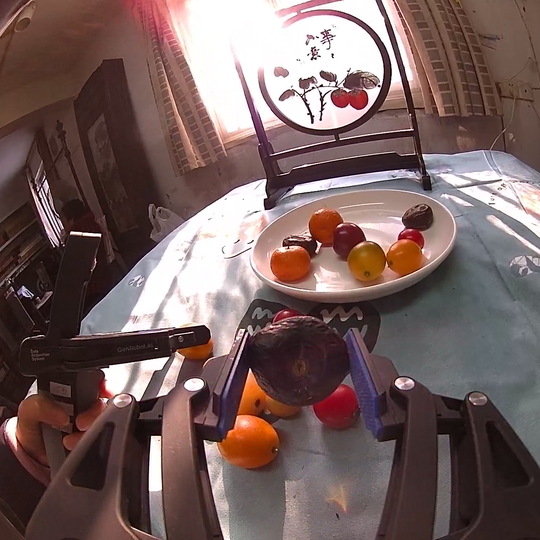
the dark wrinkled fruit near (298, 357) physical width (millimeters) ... 43
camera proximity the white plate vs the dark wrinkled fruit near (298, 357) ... dark wrinkled fruit
